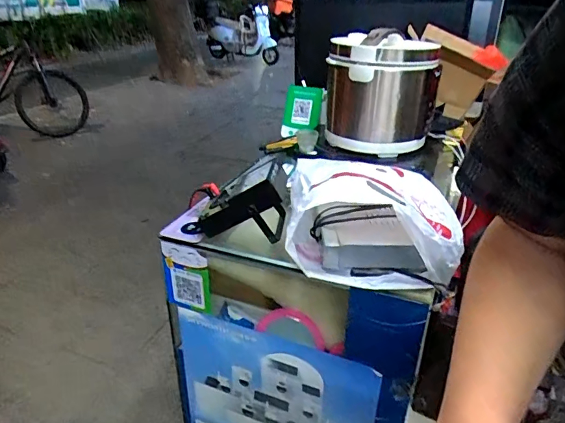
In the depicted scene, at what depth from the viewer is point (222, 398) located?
95.4cm

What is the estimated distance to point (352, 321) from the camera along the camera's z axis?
2.389ft

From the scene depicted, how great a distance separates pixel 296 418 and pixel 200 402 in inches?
9.72

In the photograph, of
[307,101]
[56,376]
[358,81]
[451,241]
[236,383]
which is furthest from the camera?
[56,376]

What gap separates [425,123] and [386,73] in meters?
0.165

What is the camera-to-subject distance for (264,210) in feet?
2.484

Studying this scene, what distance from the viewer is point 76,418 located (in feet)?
4.763

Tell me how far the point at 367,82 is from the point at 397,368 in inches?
24.95

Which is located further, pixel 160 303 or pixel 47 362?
pixel 160 303

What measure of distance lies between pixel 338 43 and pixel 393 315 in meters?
0.684

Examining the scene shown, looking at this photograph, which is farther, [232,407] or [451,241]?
[232,407]

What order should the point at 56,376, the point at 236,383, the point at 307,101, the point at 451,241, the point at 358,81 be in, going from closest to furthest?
the point at 451,241 → the point at 236,383 → the point at 358,81 → the point at 307,101 → the point at 56,376

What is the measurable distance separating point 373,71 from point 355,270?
516 mm

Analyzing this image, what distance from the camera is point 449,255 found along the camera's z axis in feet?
2.248

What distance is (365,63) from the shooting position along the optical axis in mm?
975

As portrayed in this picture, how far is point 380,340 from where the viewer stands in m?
0.725

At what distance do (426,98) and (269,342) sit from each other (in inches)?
26.64

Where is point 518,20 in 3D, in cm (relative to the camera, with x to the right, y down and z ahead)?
(87.2, -70.7, 159.5)

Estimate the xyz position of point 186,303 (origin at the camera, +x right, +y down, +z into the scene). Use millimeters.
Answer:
(-193, 184, 862)

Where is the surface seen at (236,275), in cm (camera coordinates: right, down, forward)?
(-9.4, 12.9, 87.0)

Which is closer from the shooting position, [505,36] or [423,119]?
[423,119]

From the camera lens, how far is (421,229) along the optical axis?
65.0cm

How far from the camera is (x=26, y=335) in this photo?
182.0cm
